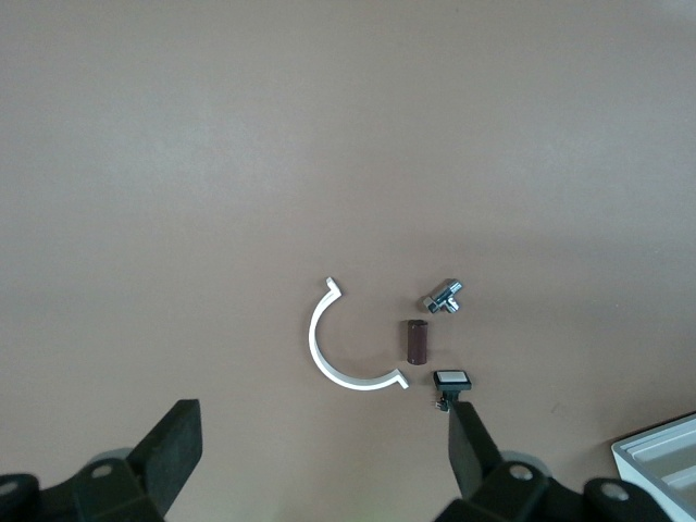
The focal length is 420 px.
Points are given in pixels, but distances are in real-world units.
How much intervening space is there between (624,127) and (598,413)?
43.8cm

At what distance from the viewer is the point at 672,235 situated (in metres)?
0.618

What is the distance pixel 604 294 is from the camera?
0.631 meters

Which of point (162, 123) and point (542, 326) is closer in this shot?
point (162, 123)

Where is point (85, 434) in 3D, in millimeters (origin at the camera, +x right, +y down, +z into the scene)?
(-414, 263, 650)

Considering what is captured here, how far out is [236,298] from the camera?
2.032 ft

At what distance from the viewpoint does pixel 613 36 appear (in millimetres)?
568

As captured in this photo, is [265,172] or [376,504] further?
[376,504]

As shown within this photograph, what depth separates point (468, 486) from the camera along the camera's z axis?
0.130m

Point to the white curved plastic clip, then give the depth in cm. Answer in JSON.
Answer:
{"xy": [323, 363], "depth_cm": 61.8}

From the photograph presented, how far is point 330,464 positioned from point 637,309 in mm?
535

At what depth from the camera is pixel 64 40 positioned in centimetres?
55.3

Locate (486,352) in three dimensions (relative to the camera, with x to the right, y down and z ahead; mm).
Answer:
(206, 133, 642)

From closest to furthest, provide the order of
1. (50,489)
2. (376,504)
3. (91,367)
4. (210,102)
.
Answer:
(50,489) → (210,102) → (91,367) → (376,504)

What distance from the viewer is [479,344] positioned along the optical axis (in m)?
0.640

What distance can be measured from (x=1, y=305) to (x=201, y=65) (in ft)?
1.487

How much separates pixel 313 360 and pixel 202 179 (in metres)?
0.308

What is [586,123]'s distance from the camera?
586 mm
